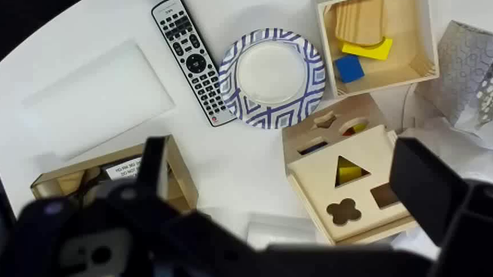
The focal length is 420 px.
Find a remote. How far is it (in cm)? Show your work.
Position in the image: (172, 17)
Edges: (164, 1), (227, 122)
Apparent span = sqrt((227 - 164)^2 + (122 - 1)^2) = 136 px
Actual span ≈ 20.4 cm
Distance from the camera = focal length * actual span / apparent span = 420 * 20.4 / 136 = 63.0 cm
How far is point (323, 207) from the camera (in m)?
0.548
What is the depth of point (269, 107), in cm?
63.8
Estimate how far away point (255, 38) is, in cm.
57.5
